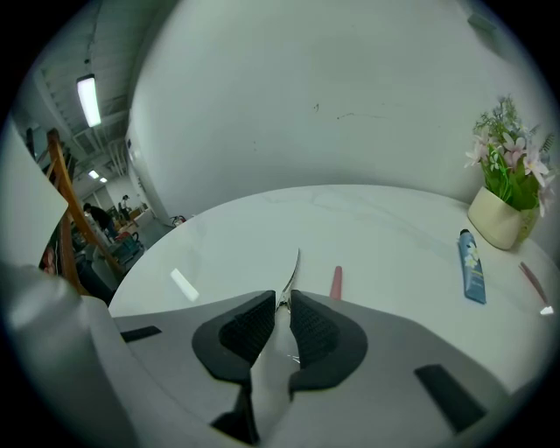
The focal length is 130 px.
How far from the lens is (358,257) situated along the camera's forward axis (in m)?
0.148

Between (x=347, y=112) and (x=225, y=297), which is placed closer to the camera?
(x=225, y=297)

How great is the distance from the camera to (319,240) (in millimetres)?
187

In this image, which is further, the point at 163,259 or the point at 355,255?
the point at 163,259

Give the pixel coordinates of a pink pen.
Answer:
(533,281)

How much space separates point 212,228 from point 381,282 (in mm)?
302

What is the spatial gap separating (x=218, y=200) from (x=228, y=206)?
1.669 ft

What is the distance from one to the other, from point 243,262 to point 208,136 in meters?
0.683

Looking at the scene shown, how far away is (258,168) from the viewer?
50.1 centimetres

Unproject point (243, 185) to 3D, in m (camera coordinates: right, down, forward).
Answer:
(-0.187, -0.192, 0.592)

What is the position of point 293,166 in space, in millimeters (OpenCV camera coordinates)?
(34, -203, 430)

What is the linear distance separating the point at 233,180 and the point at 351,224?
588 mm

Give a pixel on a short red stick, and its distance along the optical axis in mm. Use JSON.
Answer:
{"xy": [336, 282], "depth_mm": 125}

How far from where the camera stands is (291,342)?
8.7 cm

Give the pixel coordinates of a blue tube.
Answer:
(471, 266)

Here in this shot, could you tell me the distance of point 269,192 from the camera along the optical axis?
39.5 cm

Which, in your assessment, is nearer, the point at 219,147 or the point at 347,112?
the point at 347,112

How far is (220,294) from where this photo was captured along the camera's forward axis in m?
0.135

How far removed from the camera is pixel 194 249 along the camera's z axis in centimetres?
21.1

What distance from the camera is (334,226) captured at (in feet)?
0.678
